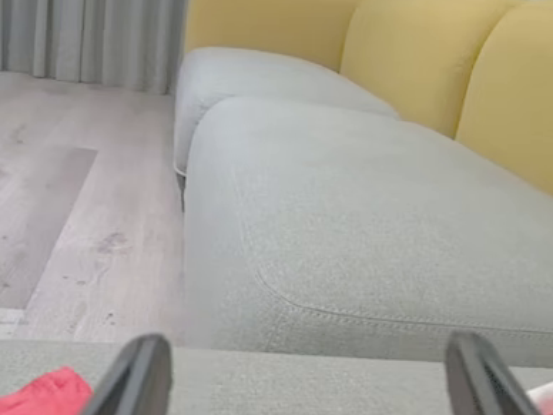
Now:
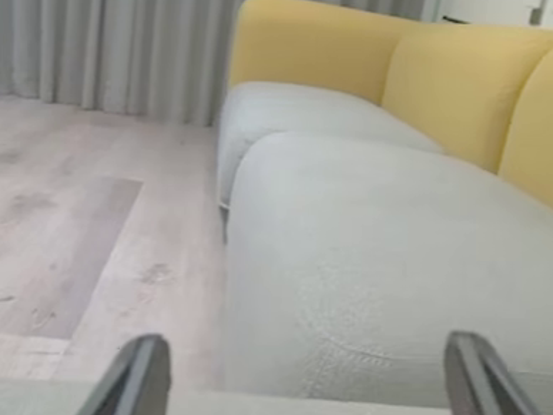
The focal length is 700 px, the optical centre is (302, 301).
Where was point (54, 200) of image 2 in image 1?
[6, 169]
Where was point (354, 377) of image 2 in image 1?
[309, 333]
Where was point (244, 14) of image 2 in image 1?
out of view
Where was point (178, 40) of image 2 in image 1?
[132, 5]
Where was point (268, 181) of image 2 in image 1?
[224, 145]
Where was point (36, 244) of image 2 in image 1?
out of view
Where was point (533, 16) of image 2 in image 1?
out of view
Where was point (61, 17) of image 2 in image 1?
out of view
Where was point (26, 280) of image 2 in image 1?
out of view
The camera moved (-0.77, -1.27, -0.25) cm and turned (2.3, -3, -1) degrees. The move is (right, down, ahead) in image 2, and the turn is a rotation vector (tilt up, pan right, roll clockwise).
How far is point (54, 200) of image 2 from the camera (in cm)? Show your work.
Same point in image 1: (6, 169)
Lens distortion: small
Corrected for the turn = (6, 169) rotated by (-2.3, 3, 1) degrees = (52, 196)
Shift in y = 196 - 200 = -4 px, too small to triangulate
Depth: about 193.5 cm
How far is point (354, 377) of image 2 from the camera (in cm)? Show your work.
Same point in image 1: (309, 333)
Lens distortion: small
Corrected for the turn = (309, 333) rotated by (-2.3, 3, 1) degrees = (345, 362)
Shift in y = 362 - 377 = -15 px
Pixels from centre = 362 - 301 = 61 px
Depth = (focal length * move down - pixels from centre * move ahead) / shift = (700 * (-1.27) - 61 * (-0.25)) / (-15) = (-889 - (-15.25)) / (-15) = -873.75 / (-15) = 58.2 cm
